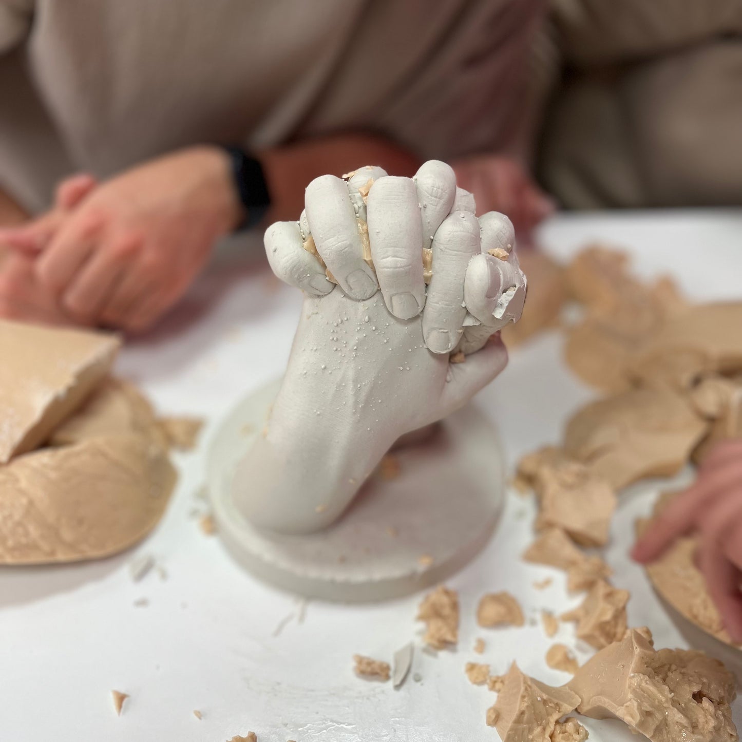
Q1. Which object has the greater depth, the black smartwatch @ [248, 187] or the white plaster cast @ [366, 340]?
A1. the black smartwatch

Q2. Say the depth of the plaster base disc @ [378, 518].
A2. approx. 49.1 cm

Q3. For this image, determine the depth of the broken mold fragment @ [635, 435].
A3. approx. 53.4 cm

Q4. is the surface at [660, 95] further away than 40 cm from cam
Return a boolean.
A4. true

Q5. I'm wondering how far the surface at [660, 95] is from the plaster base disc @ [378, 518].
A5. approx. 39.3 cm

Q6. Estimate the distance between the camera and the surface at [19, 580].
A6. approx. 47.8 cm

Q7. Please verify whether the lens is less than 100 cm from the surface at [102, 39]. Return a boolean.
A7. true

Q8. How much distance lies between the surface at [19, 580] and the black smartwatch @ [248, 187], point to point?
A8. approx. 27.3 cm

